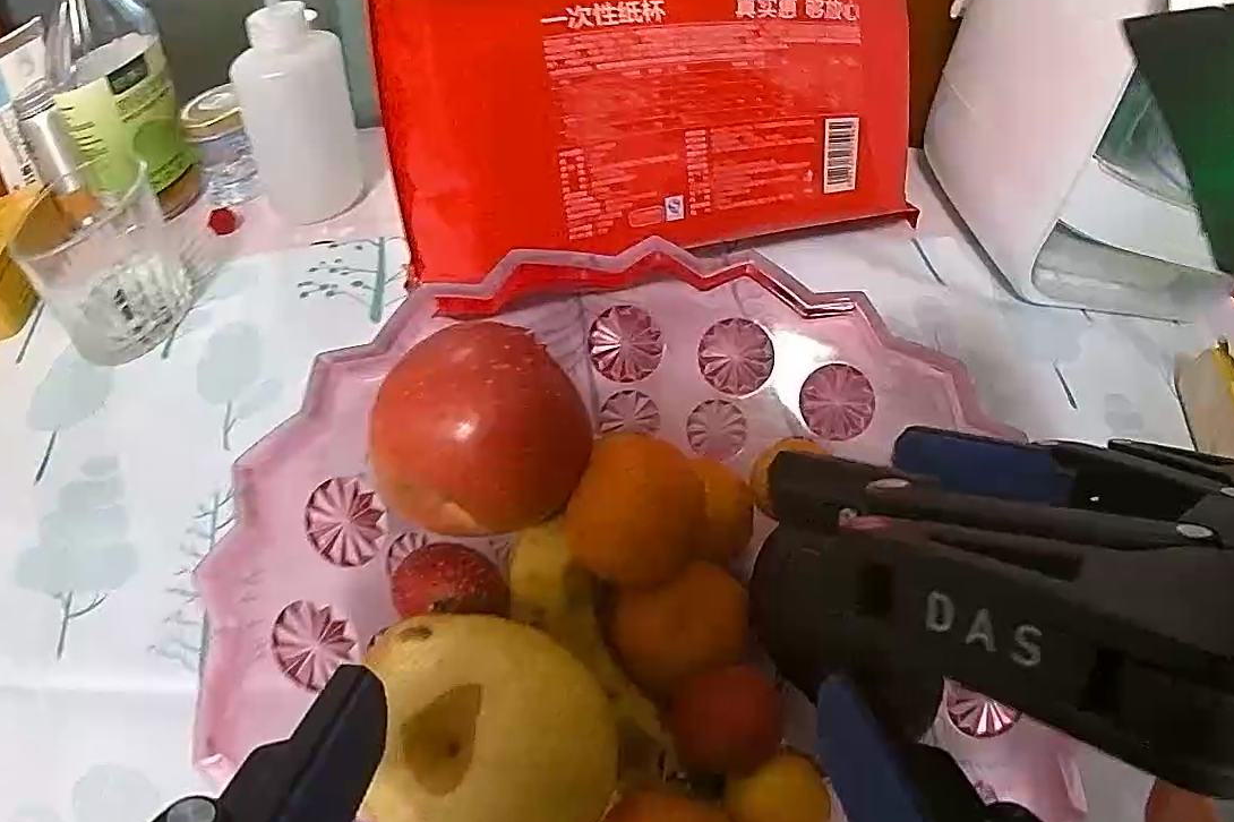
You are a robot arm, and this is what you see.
Query: Suppose a tracker confused the two and placed the white appliance at (1052, 155) at the yellow pear at (498, 754)'s location. In the image, is its error toward the left or right?
a. right
b. left
Result: b. left
Query: Which way should a virtual pan shift the view, left or right, so that the white appliance at (1052, 155) drifts toward the edge?
a. left
b. right
Result: a. left
Query: Of the statements the white appliance at (1052, 155) is nearer or the yellow pear at (498, 754) is nearer, regarding closeness to the lens, which one is an error?
a. the yellow pear is nearer
b. the white appliance is nearer
Result: b. the white appliance is nearer
